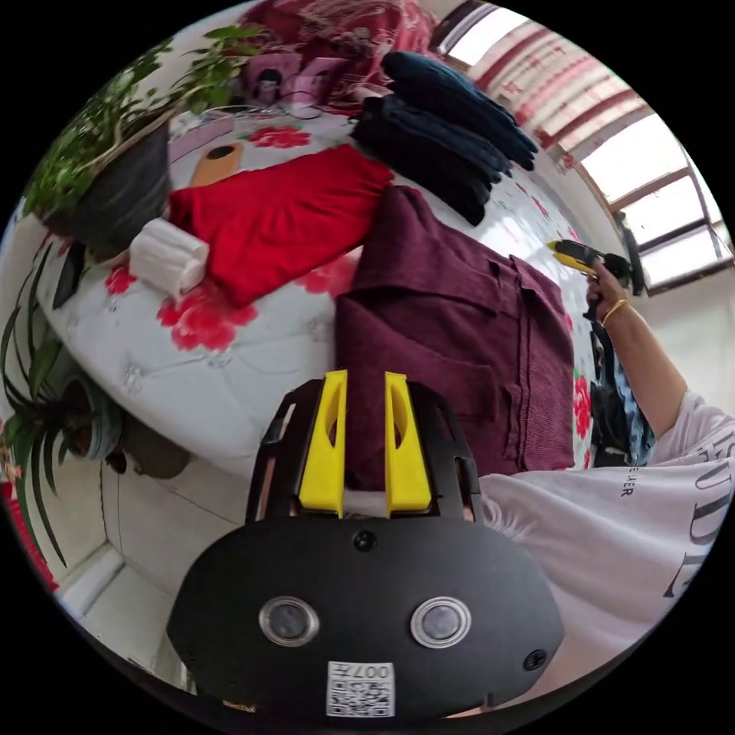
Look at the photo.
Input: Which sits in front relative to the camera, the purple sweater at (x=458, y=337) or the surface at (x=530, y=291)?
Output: purple sweater at (x=458, y=337)
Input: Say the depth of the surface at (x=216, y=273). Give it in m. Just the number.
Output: 0.219
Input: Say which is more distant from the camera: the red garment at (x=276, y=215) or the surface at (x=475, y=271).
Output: surface at (x=475, y=271)
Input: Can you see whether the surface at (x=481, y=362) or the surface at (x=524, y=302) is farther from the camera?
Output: surface at (x=524, y=302)
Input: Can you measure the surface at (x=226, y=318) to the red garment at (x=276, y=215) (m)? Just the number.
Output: 0.180
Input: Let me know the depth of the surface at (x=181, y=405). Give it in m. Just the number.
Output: 0.218
